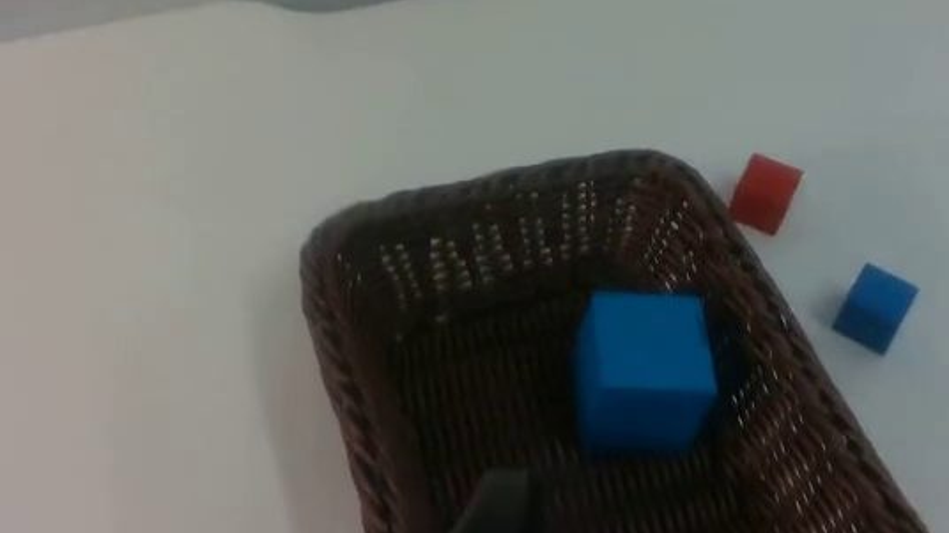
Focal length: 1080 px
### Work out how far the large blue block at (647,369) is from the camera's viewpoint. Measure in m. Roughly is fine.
The distance from the camera to the large blue block at (647,369) is 0.44 m.

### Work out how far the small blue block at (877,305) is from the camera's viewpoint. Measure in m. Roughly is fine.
The distance from the camera to the small blue block at (877,305) is 0.53 m.

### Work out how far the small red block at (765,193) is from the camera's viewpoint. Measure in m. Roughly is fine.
The distance from the camera to the small red block at (765,193) is 0.58 m.

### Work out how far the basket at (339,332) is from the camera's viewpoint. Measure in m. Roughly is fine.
The distance from the camera to the basket at (339,332) is 0.44 m.

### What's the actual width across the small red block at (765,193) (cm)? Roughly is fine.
Side to side, the width of the small red block at (765,193) is about 3 cm.

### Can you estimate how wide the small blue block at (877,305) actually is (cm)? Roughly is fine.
Edge to edge, the small blue block at (877,305) spans 3 cm.

